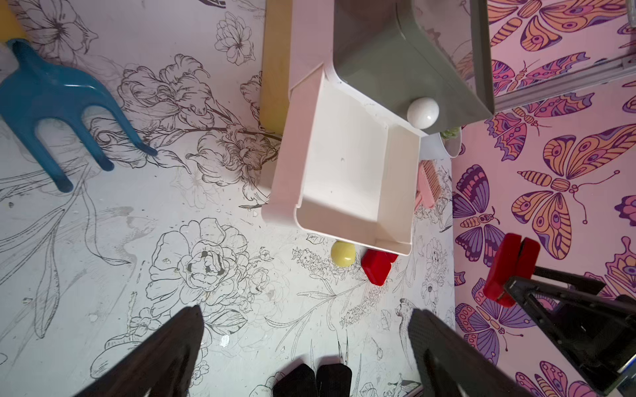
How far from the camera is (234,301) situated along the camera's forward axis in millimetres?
273

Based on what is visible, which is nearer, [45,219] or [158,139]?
[45,219]

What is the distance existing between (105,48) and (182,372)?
282 millimetres

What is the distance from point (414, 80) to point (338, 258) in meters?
0.179

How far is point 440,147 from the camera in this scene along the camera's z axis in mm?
420

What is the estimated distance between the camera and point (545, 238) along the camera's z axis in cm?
60.1

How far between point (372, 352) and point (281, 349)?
0.214 meters

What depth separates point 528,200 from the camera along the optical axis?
2.094 ft

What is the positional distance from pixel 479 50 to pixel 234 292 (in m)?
0.405

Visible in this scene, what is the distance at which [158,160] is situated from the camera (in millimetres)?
237

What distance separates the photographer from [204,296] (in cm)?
25.4

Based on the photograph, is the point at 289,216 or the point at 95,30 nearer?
the point at 289,216

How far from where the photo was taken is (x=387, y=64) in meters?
0.177

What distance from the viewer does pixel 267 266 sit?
304 millimetres

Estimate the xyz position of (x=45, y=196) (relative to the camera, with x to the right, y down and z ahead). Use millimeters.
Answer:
(-219, 1, 186)

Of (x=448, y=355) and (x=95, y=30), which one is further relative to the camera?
(x=95, y=30)

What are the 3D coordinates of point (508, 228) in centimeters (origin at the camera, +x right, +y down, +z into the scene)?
(60.0, 9.5, 66.1)

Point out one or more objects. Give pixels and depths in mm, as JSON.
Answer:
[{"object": "blue garden fork", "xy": [58, 103], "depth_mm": 189}]
